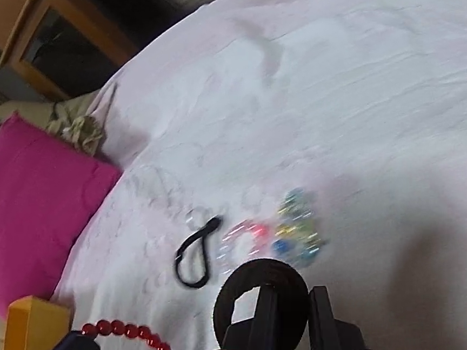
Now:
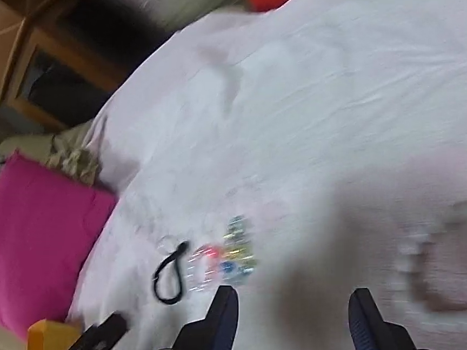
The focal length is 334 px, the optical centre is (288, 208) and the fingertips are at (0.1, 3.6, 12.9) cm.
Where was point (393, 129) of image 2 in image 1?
out of view
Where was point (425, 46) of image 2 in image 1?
out of view
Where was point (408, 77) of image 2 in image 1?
out of view
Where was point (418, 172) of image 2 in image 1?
out of view
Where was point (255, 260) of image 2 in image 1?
[322, 239]
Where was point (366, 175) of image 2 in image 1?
[461, 153]
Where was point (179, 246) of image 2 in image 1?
[209, 221]
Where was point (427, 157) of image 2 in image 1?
out of view
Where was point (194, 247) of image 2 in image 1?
[231, 223]
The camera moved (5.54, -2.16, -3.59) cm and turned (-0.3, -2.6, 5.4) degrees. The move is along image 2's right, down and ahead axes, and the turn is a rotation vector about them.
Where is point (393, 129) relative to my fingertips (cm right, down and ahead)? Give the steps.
Same point in image 1: out of view, so can't triangulate
Depth by eye ≈ 20.3 cm
Right of the camera ≈ 6.8 cm
Down from the camera ≈ -5.1 cm
Offset = (right, down, depth) - fingertips = (6.8, -5.1, 20.3) - (0.1, 3.6, 12.9) = (6.7, -8.7, 7.4) cm
Between the fingers? no
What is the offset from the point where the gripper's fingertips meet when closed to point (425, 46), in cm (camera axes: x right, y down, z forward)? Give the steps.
Same point in image 1: out of view, so can't triangulate
Depth by eye ≈ 22.0 cm
Right of the camera ≈ 10.6 cm
Down from the camera ≈ -12.5 cm
Offset = (right, down, depth) - fingertips = (10.6, -12.5, 22.0) - (0.1, 3.6, 12.9) = (10.5, -16.1, 9.1) cm
Between the fingers? no
